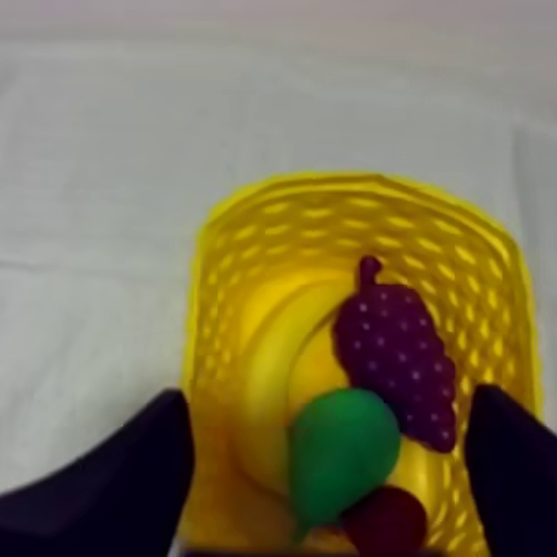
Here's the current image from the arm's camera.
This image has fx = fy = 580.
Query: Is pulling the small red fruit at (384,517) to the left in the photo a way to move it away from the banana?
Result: no
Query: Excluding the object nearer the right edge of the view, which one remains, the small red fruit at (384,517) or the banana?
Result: the banana
